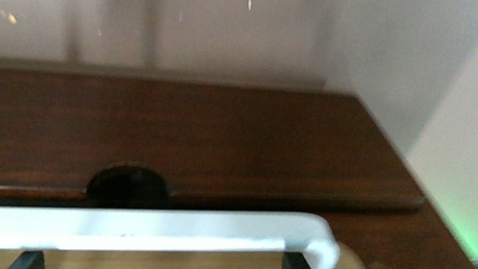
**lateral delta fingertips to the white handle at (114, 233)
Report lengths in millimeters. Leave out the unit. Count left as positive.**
16

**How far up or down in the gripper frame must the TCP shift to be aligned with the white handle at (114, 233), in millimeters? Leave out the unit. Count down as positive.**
-21

